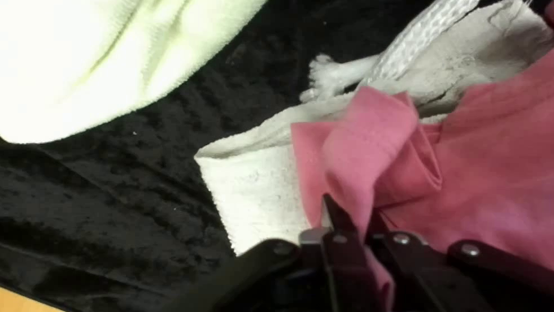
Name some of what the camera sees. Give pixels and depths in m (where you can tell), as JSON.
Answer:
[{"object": "white rope", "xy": [426, 30]}, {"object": "pink t-shirt", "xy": [524, 157], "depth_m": 0.160}]

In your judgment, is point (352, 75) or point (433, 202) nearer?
point (433, 202)

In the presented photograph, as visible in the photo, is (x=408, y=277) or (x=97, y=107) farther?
(x=97, y=107)

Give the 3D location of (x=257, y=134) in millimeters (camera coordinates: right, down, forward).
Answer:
(-11, -12, 223)

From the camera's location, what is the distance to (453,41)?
19.2 centimetres

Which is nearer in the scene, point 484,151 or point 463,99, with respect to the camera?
point 484,151

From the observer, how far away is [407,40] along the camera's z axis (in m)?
0.190

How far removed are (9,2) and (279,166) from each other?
0.476ft

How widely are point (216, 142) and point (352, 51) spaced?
8.8cm

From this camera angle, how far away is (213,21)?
0.197m

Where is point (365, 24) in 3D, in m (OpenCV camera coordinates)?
(0.043, -0.064, 0.204)

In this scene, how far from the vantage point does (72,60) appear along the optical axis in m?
0.197

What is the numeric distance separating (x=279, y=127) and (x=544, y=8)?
134mm

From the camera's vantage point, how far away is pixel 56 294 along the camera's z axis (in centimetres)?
28.7

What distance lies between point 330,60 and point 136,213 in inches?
5.94

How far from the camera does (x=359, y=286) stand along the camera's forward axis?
0.316 ft

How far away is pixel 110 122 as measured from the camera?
0.775ft

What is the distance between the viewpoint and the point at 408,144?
0.555 feet
